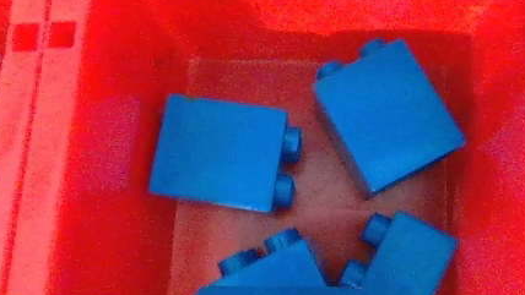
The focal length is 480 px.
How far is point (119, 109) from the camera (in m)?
0.128
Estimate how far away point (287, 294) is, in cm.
8.7
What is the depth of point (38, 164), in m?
0.104
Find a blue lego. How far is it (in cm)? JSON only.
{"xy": [390, 124], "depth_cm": 14.4}
